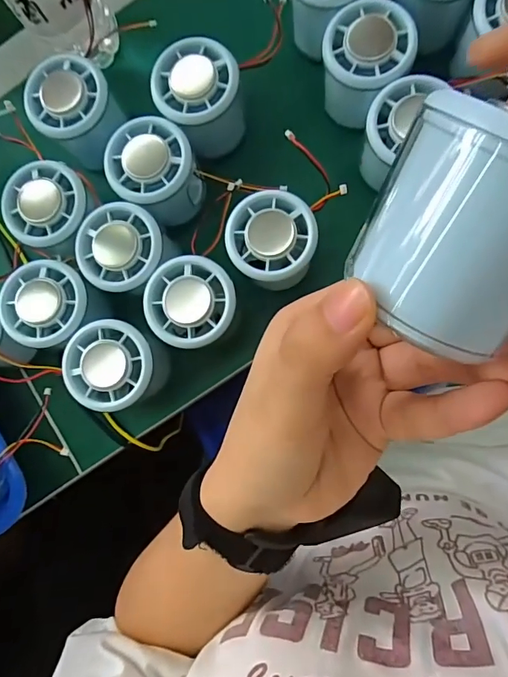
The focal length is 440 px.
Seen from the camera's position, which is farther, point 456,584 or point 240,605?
point 240,605

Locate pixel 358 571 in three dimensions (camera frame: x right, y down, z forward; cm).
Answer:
(6.9, 15.3, 28.9)

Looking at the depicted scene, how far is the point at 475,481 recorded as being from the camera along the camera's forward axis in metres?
0.353

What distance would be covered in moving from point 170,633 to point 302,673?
0.100 metres

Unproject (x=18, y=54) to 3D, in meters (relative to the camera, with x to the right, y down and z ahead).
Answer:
(-0.187, -0.226, 0.351)

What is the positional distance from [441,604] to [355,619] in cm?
4.8

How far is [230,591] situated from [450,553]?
0.132 m

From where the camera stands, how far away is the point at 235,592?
0.878ft

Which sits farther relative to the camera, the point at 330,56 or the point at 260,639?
the point at 330,56

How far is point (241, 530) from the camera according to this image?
200 millimetres

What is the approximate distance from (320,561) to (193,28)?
432 mm

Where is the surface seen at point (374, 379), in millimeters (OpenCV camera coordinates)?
(50, 17, 182)

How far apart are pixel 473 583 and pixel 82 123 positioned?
361 millimetres

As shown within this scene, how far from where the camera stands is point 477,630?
8.31 inches

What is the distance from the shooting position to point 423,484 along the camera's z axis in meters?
0.358

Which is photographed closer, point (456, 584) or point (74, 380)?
point (456, 584)

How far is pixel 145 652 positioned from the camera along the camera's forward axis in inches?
10.18

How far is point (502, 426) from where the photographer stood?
1.247 feet

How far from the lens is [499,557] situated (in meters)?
0.244

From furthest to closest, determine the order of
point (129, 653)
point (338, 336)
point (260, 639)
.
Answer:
point (129, 653), point (260, 639), point (338, 336)

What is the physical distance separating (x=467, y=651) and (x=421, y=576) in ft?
0.189

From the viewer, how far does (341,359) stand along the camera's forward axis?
12.9 centimetres

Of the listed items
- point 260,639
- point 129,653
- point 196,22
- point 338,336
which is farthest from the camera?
point 196,22
